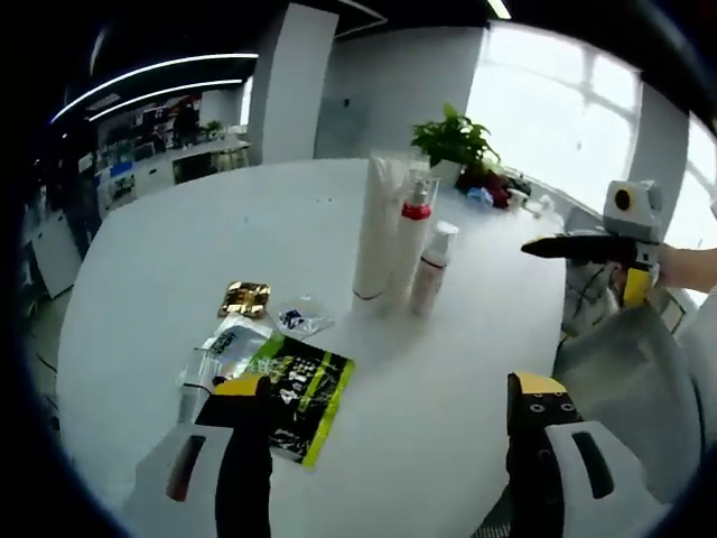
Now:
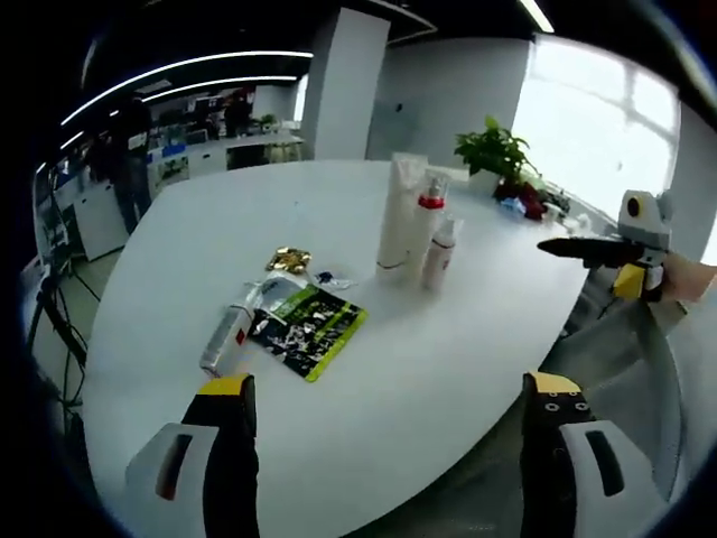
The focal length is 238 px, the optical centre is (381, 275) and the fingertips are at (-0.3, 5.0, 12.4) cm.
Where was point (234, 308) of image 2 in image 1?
[190, 388]
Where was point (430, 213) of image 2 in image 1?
[416, 225]
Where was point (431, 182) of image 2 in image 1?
[416, 186]
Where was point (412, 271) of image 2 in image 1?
[397, 295]
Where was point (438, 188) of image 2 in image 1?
[424, 193]
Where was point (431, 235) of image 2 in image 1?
[419, 253]
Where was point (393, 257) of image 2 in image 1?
[374, 284]
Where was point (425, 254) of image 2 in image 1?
[412, 275]
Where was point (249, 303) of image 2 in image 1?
[205, 375]
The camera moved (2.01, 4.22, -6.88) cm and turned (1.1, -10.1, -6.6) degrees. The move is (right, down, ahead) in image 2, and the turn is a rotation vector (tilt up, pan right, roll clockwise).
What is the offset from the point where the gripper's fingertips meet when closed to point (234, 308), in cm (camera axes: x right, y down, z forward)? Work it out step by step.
In image 1: (190, 388)
Lens distortion: too large to triangulate
Estimated depth ≈ 22.3 cm
Right of the camera ≈ -16.1 cm
Down from the camera ≈ 3.6 cm
Offset = (right, down, depth) − fingertips = (-16.1, 3.6, 22.3) − (-0.3, 5.0, 12.4) = (-15.8, -1.4, 9.9) cm
Would closing now pinch that exact spot? no
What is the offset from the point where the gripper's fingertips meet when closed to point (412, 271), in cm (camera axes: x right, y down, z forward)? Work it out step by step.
In image 1: (397, 295)
Lens distortion: small
Corrected for the turn = (397, 295) rotated by (-1.1, 10.1, 6.6) degrees = (437, 304)
Parallax in y = 304 − 271 = 33 px
Pixels from centre = 304 − 275 = 29 px
Depth = (focal length × move down − pixels from centre × move ahead) ÷ parallax = (238 × 4.22 − 29 × (-6.88)) ÷ 33 = (1004.36 − (-199.52)) ÷ 33 = 1203.88 ÷ 33 = 36.5 cm
Right of the camera ≈ 4.9 cm
Down from the camera ≈ -0.6 cm
Offset = (right, down, depth) − fingertips = (4.9, -0.6, 36.5) − (-0.3, 5.0, 12.4) = (5.2, -5.6, 24.1) cm
Would closing now pinch that exact spot? no
